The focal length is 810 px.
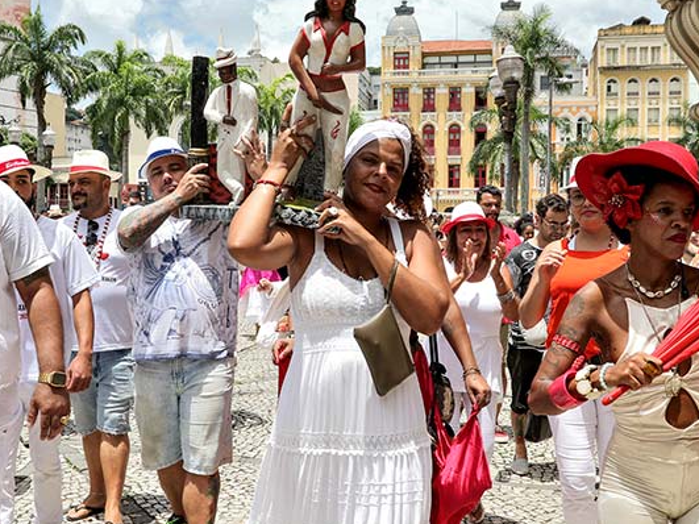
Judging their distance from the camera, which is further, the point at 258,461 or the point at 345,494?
the point at 258,461

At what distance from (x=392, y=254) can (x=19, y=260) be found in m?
1.48

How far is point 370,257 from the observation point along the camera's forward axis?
277 centimetres

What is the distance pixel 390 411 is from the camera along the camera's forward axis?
2.79 meters

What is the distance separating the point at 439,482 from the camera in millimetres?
3305

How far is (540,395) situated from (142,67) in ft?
150

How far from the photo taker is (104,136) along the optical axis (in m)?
45.9

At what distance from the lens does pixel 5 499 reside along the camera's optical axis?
390 cm

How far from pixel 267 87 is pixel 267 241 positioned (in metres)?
62.2

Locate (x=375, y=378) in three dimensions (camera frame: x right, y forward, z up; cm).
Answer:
(9, 273, -39)

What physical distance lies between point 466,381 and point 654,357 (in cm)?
97

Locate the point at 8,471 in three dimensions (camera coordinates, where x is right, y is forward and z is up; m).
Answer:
(-1.53, 3.54, -0.94)

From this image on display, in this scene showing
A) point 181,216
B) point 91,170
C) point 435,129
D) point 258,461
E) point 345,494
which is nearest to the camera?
point 345,494

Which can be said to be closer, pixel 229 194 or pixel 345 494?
pixel 345 494

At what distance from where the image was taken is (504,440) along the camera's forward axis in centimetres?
747

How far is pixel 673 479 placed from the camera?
2.66 metres

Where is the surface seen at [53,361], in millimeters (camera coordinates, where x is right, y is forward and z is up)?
(-1162, 3100, -390)

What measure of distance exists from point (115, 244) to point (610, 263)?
3.04m

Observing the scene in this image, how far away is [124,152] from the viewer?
4912 centimetres

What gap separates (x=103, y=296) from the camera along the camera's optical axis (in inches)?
202

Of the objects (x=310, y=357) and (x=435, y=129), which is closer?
(x=310, y=357)

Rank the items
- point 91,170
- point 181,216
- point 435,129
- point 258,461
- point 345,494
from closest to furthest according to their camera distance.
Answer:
point 345,494 < point 181,216 < point 91,170 < point 258,461 < point 435,129

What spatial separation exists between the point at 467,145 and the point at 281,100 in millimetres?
23796
